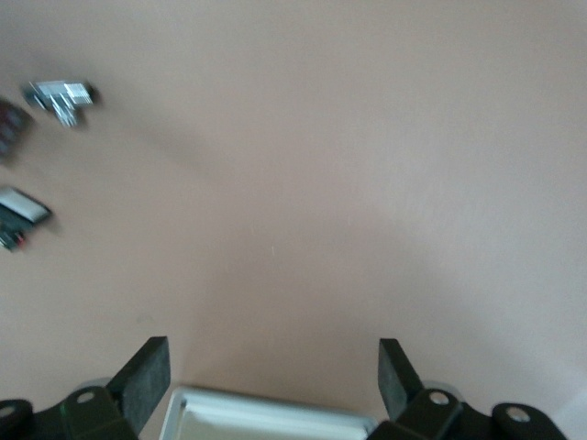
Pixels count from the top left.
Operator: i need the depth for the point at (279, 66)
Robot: Around 360 mm.
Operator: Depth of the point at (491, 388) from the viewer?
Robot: About 511 mm from the camera.
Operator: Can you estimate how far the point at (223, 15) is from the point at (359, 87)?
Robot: Straight line: 153 mm.
